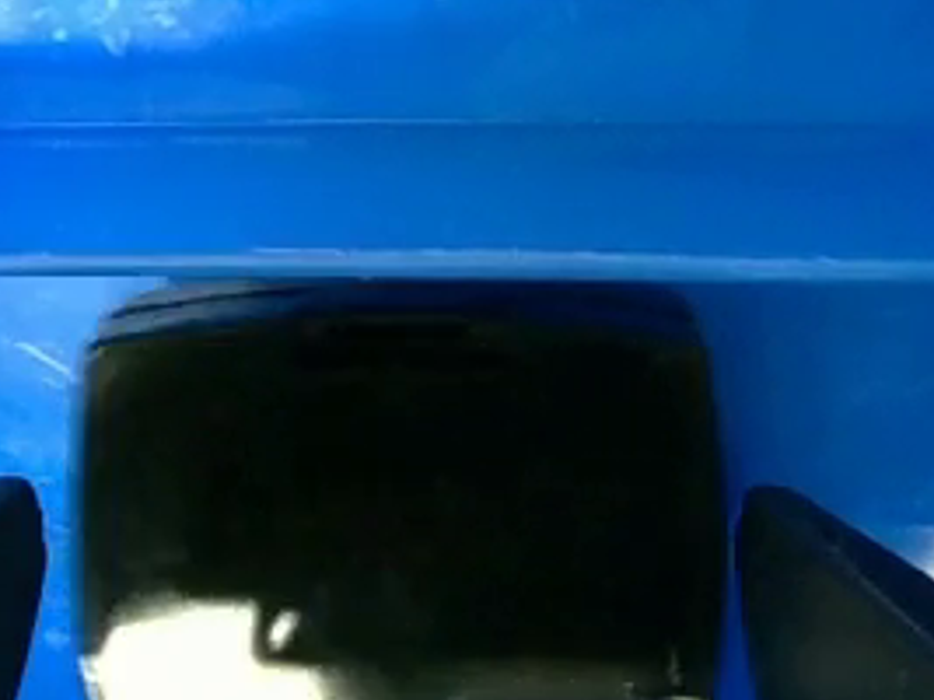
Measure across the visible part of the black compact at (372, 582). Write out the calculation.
True size ≈ 6.5 cm
Edges: (82, 582), (725, 582)
Size in the image = 725 - 82 = 643 px
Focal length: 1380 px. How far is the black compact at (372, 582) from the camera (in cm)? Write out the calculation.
Depth = focal length · true size / size in the image = 1380 · 6.5 / 643 = 14.0 cm
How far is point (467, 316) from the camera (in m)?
0.136
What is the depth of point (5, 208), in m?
0.116
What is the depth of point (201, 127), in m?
0.153
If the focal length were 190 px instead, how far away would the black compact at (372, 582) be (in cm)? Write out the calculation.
Depth = focal length · true size / size in the image = 190 · 6.5 / 643 = 1.9 cm
